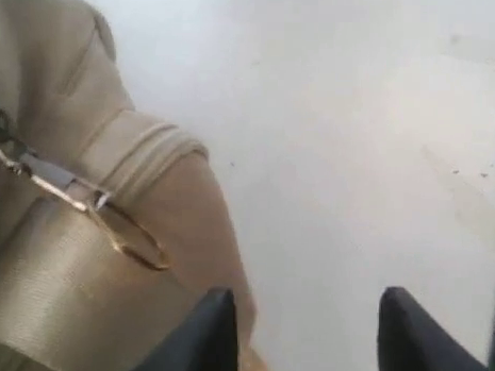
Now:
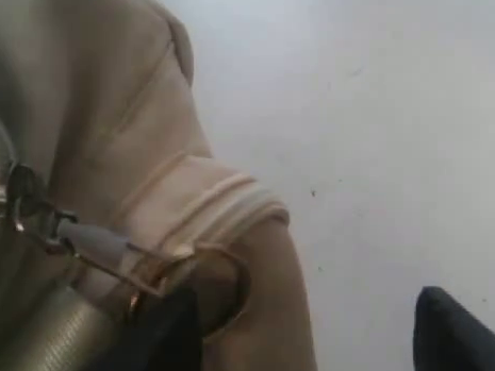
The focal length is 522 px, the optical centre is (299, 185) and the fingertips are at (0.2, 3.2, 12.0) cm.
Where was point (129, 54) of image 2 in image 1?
[65, 38]
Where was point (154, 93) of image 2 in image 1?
[89, 66]
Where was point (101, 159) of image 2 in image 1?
[57, 115]
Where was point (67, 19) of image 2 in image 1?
[15, 13]
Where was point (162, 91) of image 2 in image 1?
[94, 65]
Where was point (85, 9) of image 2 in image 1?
[27, 5]
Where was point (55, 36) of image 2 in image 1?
[8, 25]
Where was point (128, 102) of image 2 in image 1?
[70, 73]
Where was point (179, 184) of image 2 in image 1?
[120, 129]
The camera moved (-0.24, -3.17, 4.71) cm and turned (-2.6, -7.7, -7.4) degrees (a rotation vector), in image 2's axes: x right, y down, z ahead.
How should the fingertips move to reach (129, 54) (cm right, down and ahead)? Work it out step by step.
Match in image 1: (65, 38)
Lens distortion: small
Corrected for the turn = (65, 38) rotated by (2.6, 7.7, 7.4) degrees = (163, -4)
Disparity in y = -4 − 54 = -58 px
Pixels from centre = -4 − 185 = -189 px
Depth = (focal length × move down − pixels from centre × move ahead) / disparity = (522 × (-3.17) − (-189) × 4.71) / (-58) = (-1654.74 − (-890.19)) / (-58) = -764.55 / (-58) = 13.2 cm
Right of the camera = (x − centre x) × depth / focal length = (129 − 299) × 13.2 / 522 = -4.3 cm
Down from the camera = (y − centre y) × depth / focal length = (54 − 185) × 13.2 / 522 = -3.3 cm
Offset = (right, down, depth) − fingertips = (-4.3, -3.3, 13.2) − (0.2, 3.2, 12.0) = (-4.5, -6.5, 1.2) cm
If I closed now, would that point be between the fingertips? no
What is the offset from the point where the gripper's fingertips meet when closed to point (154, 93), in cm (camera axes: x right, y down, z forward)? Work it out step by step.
Match in image 1: (89, 66)
Lens distortion: small
Corrected for the turn = (89, 66) rotated by (2.6, 7.7, 7.4) degrees = (182, 25)
Disparity in y = 25 − 93 = -68 px
Pixels from centre = 25 − 185 = -160 px
Depth = (focal length × move down − pixels from centre × move ahead) / disparity = (522 × (-3.17) − (-160) × 4.71) / (-68) = (-1654.74 − (-753.6)) / (-68) = -901.14 / (-68) = 13.3 cm
Right of the camera = (x − centre x) × depth / focal length = (154 − 299) × 13.3 / 522 = -3.7 cm
Down from the camera = (y − centre y) × depth / focal length = (93 − 185) × 13.3 / 522 = -2.3 cm
Offset = (right, down, depth) − fingertips = (-3.7, -2.3, 13.3) − (0.2, 3.2, 12.0) = (-3.9, -5.5, 1.3) cm
If I closed now, would that point be between the fingertips? no
